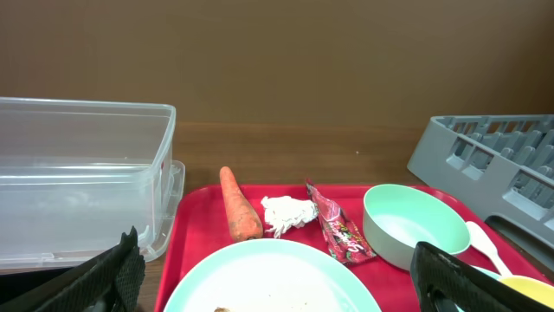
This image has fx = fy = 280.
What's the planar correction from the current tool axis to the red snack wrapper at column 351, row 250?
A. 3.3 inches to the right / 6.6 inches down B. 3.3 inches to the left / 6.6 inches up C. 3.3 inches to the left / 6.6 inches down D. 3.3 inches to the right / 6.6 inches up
A.
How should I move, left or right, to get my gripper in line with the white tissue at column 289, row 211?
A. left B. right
B.
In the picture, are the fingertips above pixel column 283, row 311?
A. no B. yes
B.
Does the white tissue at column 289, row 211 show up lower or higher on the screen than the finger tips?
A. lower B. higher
B.
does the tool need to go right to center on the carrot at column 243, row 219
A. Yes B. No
B.
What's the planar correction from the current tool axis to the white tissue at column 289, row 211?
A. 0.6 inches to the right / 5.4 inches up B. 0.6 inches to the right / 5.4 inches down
B.
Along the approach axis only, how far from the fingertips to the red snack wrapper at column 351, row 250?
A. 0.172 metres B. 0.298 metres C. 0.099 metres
A.
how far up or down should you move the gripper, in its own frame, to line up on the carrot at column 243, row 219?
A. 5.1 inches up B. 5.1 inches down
B.
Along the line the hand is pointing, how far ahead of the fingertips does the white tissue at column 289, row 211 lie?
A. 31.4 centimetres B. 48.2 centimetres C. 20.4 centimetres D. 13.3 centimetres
C.
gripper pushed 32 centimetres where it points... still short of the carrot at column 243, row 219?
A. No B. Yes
A.
